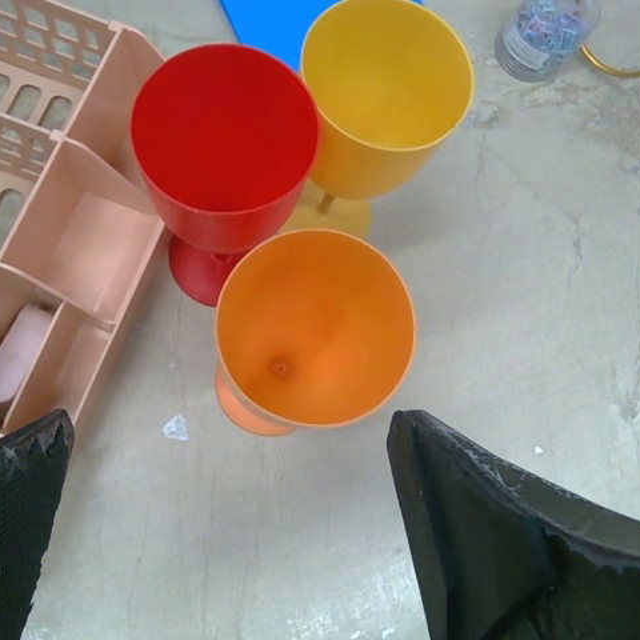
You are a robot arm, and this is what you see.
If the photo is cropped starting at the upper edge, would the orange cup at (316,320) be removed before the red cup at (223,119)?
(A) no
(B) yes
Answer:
A
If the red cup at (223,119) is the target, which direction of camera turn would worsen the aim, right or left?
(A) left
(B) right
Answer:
B
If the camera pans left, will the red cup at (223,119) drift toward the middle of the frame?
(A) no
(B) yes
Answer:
B
